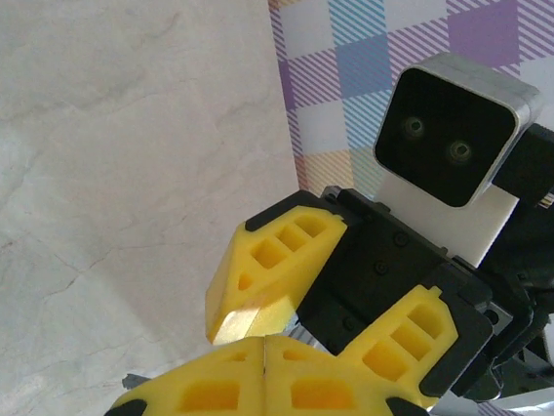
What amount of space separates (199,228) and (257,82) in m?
0.26

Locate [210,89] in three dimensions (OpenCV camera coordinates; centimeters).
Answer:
(-8.1, -14.3, 46.0)

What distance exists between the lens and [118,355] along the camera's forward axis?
31.8 cm

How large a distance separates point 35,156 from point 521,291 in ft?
1.03

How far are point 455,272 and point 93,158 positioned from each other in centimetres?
28.0

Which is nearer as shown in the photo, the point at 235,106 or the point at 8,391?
the point at 8,391

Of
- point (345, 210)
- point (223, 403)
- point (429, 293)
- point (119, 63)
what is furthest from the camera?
point (119, 63)

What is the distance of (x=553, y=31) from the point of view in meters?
0.54

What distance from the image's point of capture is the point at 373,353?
0.11 m

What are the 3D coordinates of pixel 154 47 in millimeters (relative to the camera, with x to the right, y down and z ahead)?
(-123, -161, 379)

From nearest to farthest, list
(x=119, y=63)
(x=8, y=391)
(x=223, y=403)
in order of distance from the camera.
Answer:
(x=223, y=403), (x=8, y=391), (x=119, y=63)

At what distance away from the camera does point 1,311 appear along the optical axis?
23.9cm

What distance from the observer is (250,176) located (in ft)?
1.74

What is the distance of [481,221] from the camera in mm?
150

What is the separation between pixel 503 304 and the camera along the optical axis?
6.05 inches

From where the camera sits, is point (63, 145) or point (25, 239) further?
point (63, 145)

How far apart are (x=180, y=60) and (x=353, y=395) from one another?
0.41 metres

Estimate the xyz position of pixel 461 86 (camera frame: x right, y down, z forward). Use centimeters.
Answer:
(6.0, -3.9, 12.6)

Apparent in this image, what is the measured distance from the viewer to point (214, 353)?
7.9 cm

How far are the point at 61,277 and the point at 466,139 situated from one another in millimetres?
278

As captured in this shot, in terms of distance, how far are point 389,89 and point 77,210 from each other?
0.53m

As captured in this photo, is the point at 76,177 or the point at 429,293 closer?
the point at 429,293

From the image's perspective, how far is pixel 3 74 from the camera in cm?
24.9
